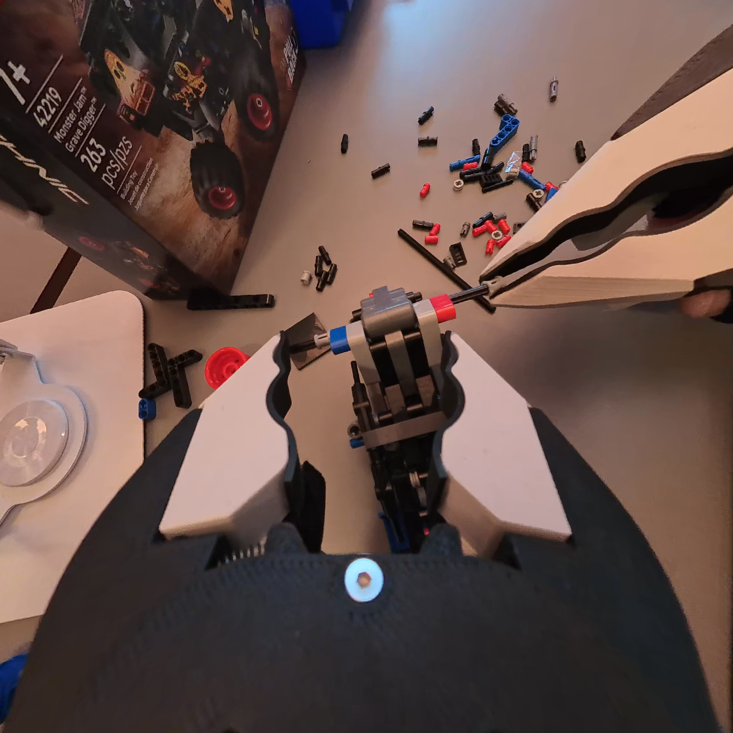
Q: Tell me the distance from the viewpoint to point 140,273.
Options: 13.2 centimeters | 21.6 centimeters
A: 21.6 centimeters
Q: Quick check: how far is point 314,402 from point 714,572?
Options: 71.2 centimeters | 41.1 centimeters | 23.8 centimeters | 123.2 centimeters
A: 23.8 centimeters
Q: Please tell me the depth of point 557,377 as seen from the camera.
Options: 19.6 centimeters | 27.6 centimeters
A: 19.6 centimeters
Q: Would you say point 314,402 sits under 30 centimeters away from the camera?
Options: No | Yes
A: Yes
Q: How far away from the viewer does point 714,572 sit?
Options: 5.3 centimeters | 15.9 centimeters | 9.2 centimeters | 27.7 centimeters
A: 15.9 centimeters
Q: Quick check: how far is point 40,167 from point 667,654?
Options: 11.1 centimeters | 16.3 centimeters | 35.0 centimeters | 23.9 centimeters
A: 23.9 centimeters
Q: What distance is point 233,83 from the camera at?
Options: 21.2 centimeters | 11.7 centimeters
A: 21.2 centimeters
